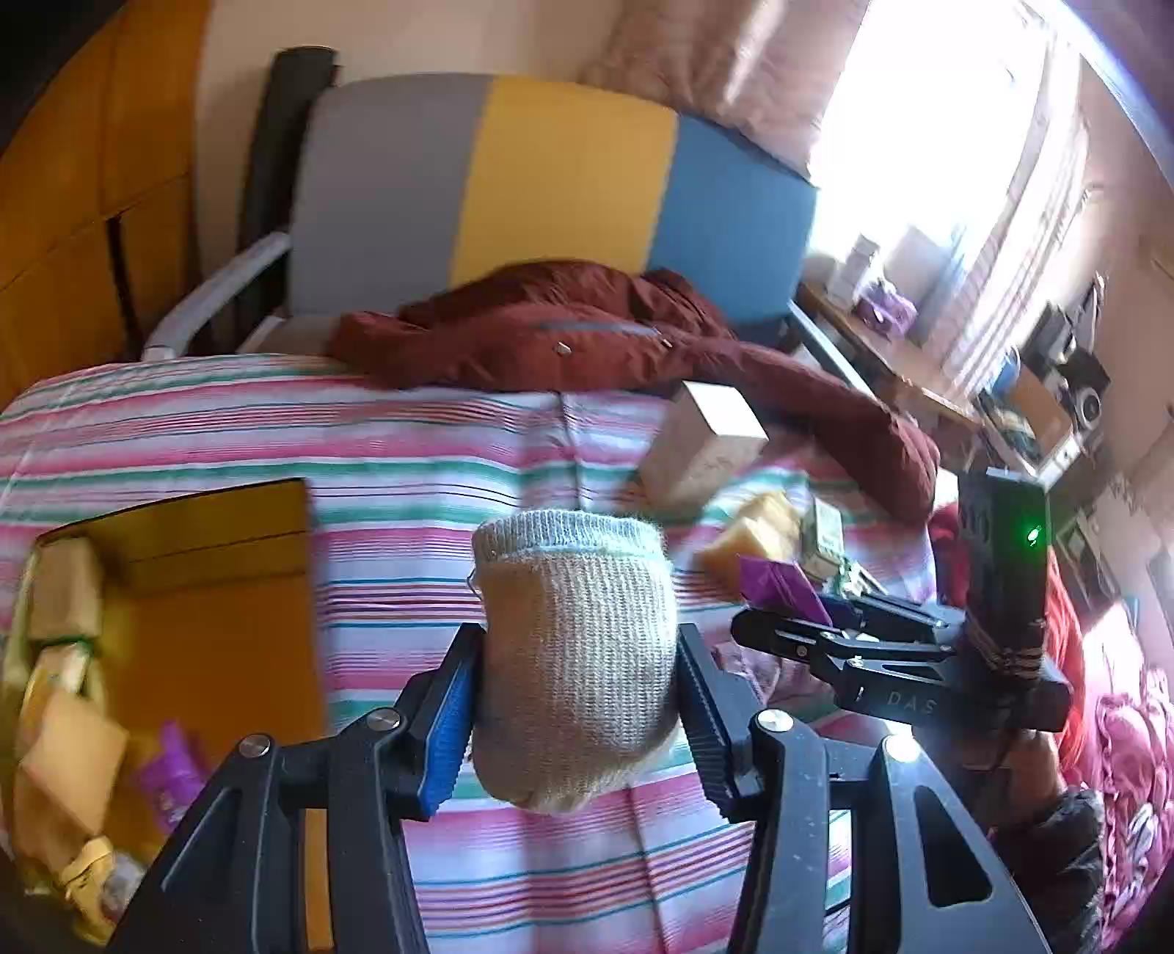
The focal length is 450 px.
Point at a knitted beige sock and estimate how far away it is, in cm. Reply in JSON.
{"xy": [577, 704], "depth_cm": 9.2}
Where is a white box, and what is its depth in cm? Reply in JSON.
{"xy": [711, 435], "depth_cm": 28.4}
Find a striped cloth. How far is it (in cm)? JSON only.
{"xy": [637, 872], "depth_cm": 17.9}
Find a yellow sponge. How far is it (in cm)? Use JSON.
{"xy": [764, 528], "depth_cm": 30.4}
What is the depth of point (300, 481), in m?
0.234
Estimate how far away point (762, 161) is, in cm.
68.6
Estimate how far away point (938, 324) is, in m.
1.102
